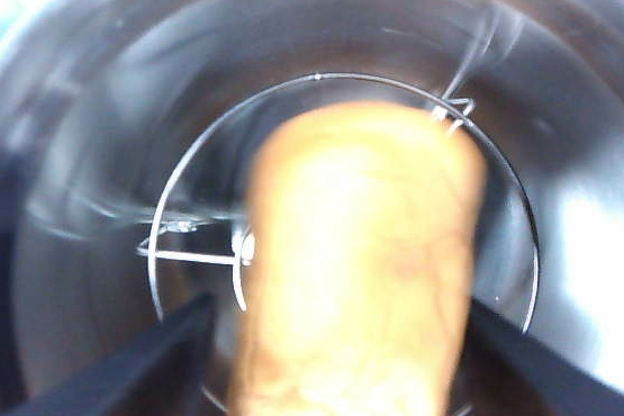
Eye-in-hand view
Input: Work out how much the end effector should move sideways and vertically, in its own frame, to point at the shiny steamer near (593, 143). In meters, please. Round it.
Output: right: 0.07, up: 0.04
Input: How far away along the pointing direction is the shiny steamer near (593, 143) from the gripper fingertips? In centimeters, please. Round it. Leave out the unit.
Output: 2
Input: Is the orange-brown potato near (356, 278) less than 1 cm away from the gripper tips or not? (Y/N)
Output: N
